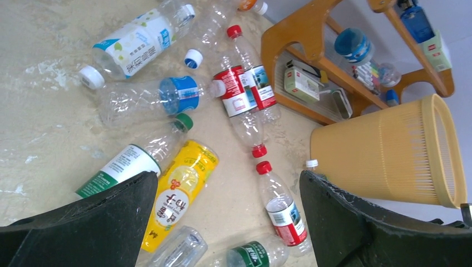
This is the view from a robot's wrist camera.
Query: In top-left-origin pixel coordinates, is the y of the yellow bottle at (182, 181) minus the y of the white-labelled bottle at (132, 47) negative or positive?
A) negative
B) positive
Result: B) positive
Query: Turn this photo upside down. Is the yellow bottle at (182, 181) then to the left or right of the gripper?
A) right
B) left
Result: A) right
